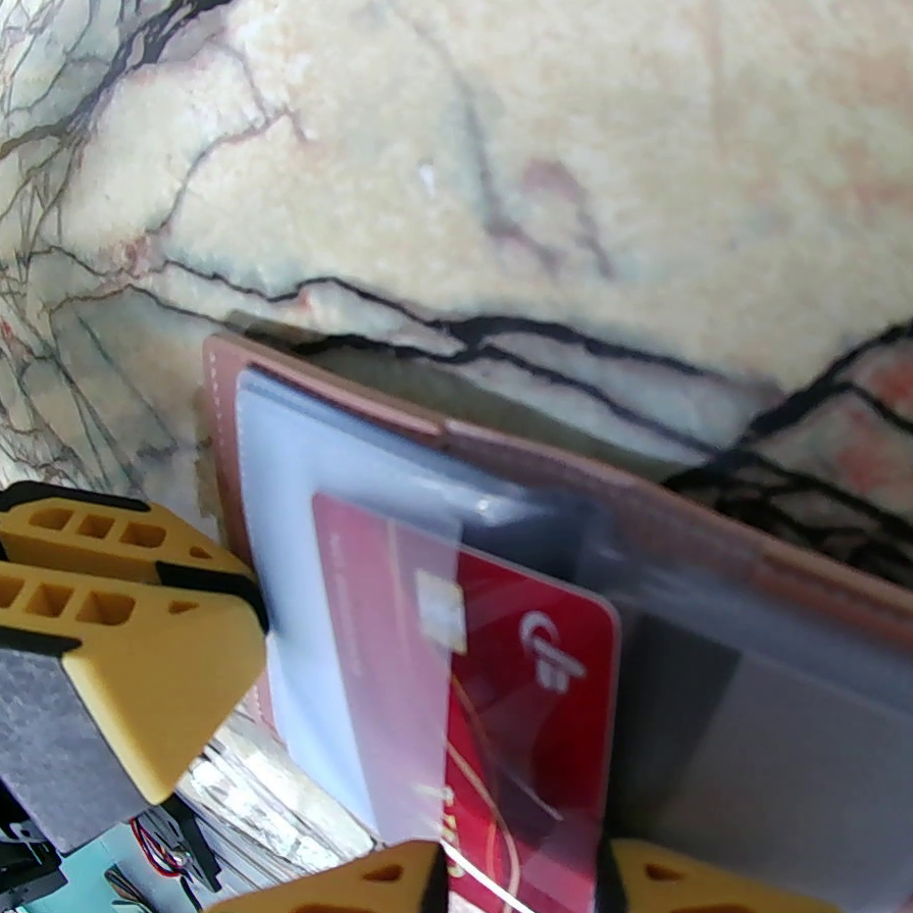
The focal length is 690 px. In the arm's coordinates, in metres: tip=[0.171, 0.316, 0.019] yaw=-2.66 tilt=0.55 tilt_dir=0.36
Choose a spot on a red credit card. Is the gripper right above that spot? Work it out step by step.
Red credit card: pixel (519, 679)
Spot straight below the gripper: (551, 806)
Error right in the image ≈ -0.005 m
Error up in the image ≈ 0.022 m
Image right, in the arm's axes = (cos(yaw), sin(yaw)) = (cos(-2.66), sin(-2.66)) = (-0.886, -0.463)
Image up, in the arm's axes = (-sin(yaw), cos(yaw)) = (0.463, -0.886)
Move = error right × image right + error up × image up = -0.005 × (-0.886, -0.463) + 0.022 × (0.463, -0.886) = (0.015, -0.017) m
New position = tip + move = (0.171, 0.316) + (0.015, -0.017) = (0.186, 0.299) m
Distance to move = √(0.015² + (-0.017)²) = 0.023 m
Lined up (within 0.02 m)? 0.023 ≥ 0.02, so no
